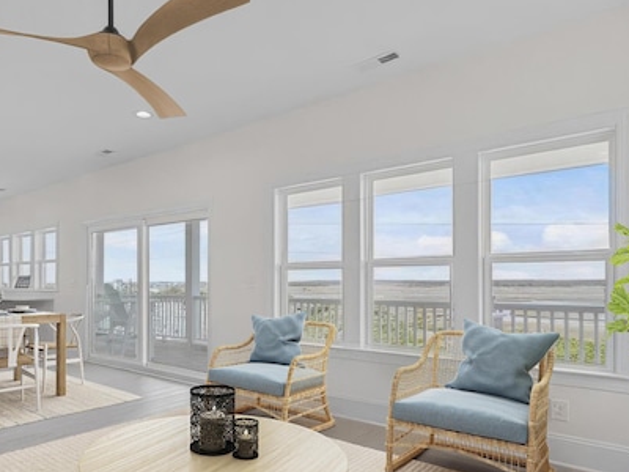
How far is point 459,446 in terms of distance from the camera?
9.20 feet

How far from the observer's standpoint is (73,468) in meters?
2.77

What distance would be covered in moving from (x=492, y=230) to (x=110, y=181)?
5.03m

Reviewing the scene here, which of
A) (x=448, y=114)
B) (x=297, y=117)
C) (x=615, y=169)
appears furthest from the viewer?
(x=297, y=117)

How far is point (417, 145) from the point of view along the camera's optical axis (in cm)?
388

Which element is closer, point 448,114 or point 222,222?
point 448,114

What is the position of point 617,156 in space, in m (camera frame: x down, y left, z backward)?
(-0.46, -1.78, -3.09)

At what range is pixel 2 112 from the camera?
4.39 m

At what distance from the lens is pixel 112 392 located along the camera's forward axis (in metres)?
4.75

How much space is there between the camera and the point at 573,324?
3.34 metres

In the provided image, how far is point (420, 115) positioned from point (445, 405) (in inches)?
85.9

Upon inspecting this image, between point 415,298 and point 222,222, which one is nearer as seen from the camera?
point 415,298

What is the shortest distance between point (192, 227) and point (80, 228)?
88.3 inches

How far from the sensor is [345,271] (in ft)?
14.0

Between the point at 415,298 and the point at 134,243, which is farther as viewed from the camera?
the point at 134,243

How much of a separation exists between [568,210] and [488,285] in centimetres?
71

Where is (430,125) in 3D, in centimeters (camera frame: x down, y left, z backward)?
(-83, -86, -382)

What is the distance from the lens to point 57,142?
5363 millimetres

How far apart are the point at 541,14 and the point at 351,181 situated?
1755 mm

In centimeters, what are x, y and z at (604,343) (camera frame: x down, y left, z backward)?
(69, -182, -321)

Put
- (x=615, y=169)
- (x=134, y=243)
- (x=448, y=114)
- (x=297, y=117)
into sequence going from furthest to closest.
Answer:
(x=134, y=243), (x=297, y=117), (x=448, y=114), (x=615, y=169)

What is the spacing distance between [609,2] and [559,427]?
2.56 meters

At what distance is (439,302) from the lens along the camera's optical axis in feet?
12.5
